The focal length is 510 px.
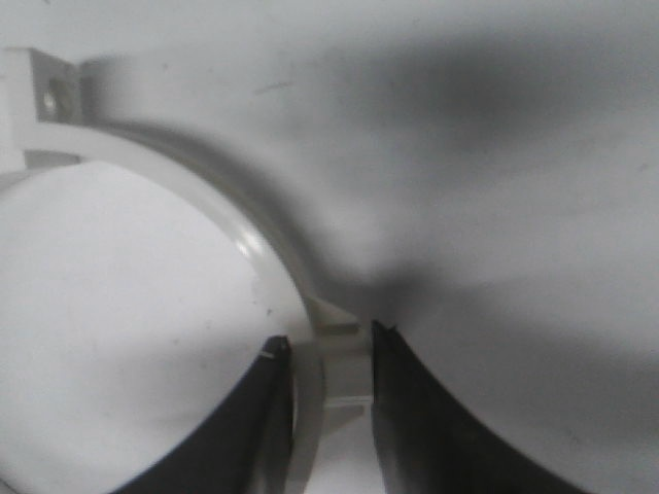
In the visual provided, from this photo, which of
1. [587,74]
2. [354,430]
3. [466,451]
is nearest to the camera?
[466,451]

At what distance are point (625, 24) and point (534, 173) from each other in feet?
0.131

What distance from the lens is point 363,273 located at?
137 mm

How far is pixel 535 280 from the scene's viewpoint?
0.438 feet

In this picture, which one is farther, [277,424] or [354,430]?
[354,430]

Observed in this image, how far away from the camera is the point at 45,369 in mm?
148

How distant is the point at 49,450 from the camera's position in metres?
0.152

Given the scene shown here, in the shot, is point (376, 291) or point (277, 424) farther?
point (376, 291)

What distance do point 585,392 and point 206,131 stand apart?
12.3 centimetres

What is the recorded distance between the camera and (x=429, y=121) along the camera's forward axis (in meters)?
0.129

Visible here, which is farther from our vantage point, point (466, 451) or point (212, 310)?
point (212, 310)

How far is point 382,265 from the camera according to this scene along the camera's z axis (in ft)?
0.445

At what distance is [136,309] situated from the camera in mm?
143

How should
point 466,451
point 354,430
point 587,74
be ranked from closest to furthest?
point 466,451 < point 587,74 < point 354,430

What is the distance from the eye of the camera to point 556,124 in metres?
0.127

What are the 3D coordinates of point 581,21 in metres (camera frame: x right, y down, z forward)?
(0.061, -0.051, 0.122)

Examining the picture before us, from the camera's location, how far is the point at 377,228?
134mm

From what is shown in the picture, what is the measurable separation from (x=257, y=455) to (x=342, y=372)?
4.6 cm

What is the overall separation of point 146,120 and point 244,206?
1.56 inches

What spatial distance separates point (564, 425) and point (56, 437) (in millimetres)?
146

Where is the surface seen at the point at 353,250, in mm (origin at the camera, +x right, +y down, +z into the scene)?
(7, 4, 136)

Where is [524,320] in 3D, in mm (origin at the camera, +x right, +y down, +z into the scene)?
(53, 23, 135)

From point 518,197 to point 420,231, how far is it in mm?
26
